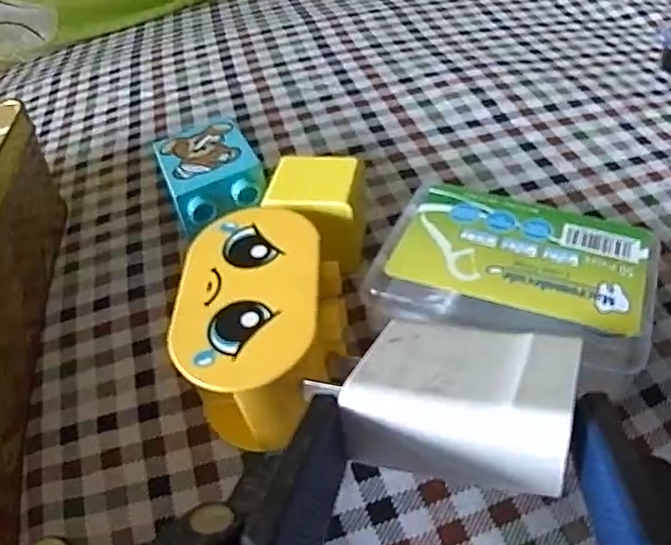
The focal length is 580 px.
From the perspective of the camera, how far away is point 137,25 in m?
0.383

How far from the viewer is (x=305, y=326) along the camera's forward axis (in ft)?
0.449

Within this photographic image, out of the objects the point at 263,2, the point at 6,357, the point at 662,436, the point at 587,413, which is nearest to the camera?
the point at 587,413

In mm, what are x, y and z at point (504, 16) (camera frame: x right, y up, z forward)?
(103, 166, 335)

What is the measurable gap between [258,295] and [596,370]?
8.5 centimetres

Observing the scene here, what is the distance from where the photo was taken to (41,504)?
5.55 inches

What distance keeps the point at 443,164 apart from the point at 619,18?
0.221 meters

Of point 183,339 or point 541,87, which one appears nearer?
point 183,339

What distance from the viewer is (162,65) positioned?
0.322m

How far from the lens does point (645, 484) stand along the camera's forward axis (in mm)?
77

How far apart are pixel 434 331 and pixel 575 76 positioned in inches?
8.28

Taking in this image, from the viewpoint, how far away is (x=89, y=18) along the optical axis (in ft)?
1.169

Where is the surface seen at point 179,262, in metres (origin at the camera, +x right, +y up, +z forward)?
(-0.057, 0.004, 0.204)

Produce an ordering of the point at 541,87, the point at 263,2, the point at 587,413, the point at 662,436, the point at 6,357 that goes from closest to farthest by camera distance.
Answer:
the point at 587,413, the point at 662,436, the point at 6,357, the point at 541,87, the point at 263,2

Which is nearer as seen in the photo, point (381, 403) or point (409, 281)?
point (381, 403)

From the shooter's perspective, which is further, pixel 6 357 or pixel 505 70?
pixel 505 70

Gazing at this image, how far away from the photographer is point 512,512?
129 mm

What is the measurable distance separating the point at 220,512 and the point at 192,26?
358 mm

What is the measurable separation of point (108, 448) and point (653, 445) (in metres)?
0.152

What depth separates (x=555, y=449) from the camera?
0.098m

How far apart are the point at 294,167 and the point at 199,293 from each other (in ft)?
0.194

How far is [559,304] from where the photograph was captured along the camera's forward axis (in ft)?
0.456

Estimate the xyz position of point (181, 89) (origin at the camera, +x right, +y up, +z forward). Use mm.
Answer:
(-87, 98, 299)
